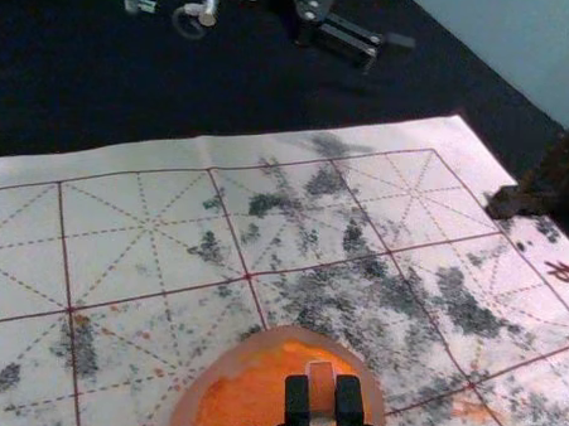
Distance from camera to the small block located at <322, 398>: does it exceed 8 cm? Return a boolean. true
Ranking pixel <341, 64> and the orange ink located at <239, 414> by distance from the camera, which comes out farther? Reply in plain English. As for pixel <341, 64> and the orange ink located at <239, 414>, the farther away is pixel <341, 64>.
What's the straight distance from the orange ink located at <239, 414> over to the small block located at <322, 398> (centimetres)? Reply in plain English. The distance separating the orange ink located at <239, 414> and the small block located at <322, 398> is roughly 8.8 cm.
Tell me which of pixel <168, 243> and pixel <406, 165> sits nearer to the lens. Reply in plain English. Of pixel <168, 243> and pixel <406, 165>, the shallower in depth is pixel <168, 243>.
